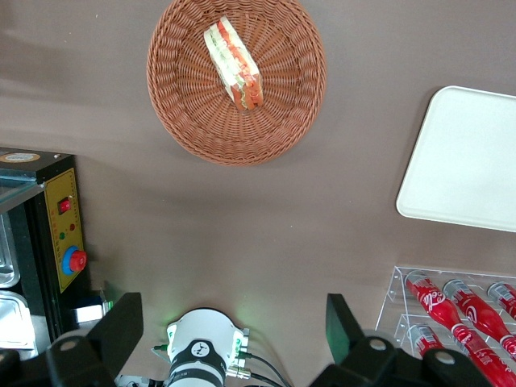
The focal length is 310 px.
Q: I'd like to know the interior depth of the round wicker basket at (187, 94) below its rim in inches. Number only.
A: 1.7
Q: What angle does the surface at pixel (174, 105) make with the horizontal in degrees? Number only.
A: 58
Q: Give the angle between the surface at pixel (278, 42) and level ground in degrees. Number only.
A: 0
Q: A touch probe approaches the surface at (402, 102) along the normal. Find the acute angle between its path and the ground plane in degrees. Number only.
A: 90
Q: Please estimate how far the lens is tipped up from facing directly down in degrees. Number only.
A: 21
